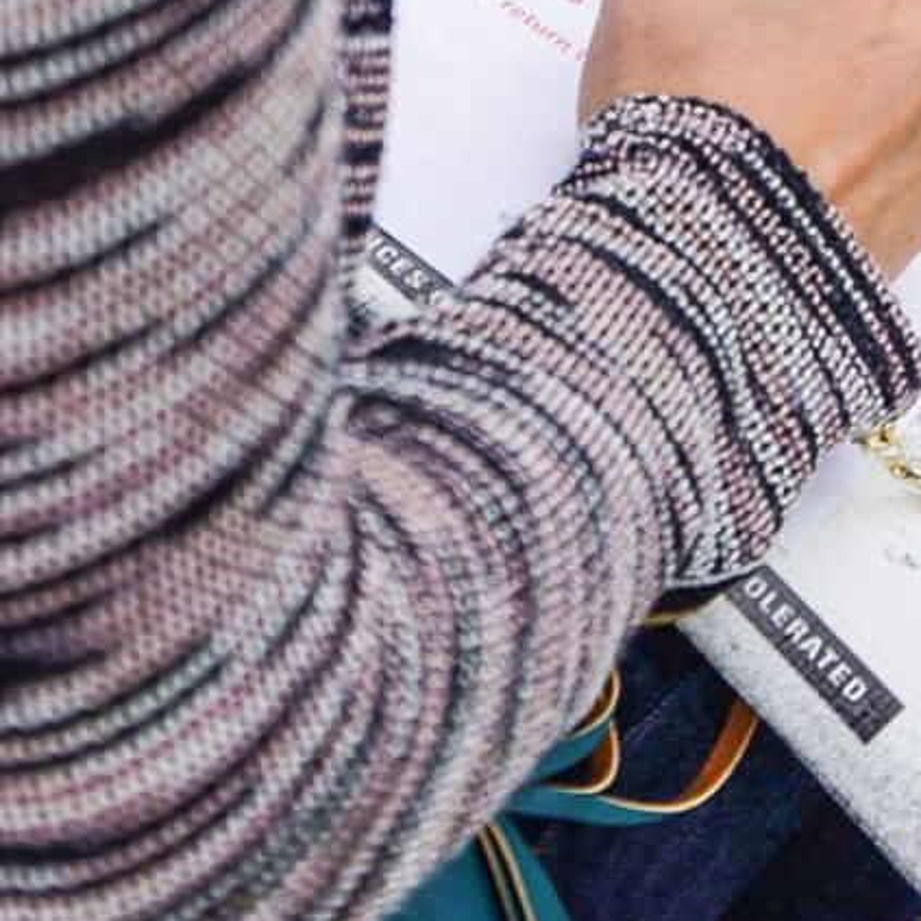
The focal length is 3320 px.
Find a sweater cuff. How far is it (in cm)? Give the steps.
Position in the image: (743, 308)
Endpoints: (671, 96), (802, 484)
Apparent span = √((802 - 671)² + (484 - 96)²) = 410 px
Actual span ≈ 8.2 cm
Depth = focal length × actual span / apparent span = 3320 × 8.2 / 410 = 66.4 cm
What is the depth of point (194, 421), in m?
0.555
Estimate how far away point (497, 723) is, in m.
0.615
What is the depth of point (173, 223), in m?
0.543
